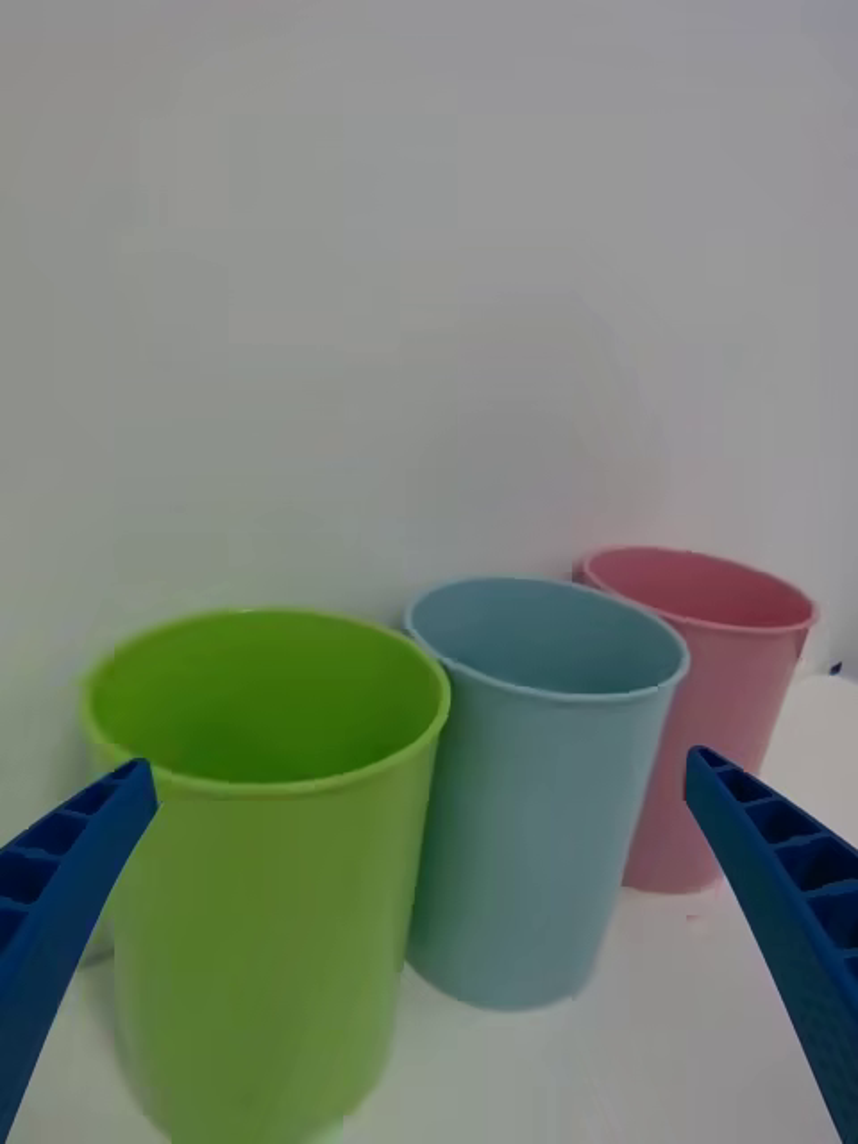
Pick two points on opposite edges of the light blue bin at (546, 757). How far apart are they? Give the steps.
Actual size ≈ 26.5 cm
Edges: (546, 581), (550, 1001)
Apparent size = √((550 - 546)² + (1001 - 581)²) = 420 px
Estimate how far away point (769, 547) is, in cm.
73.1
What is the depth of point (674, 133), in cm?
47.8
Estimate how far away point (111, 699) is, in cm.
32.9
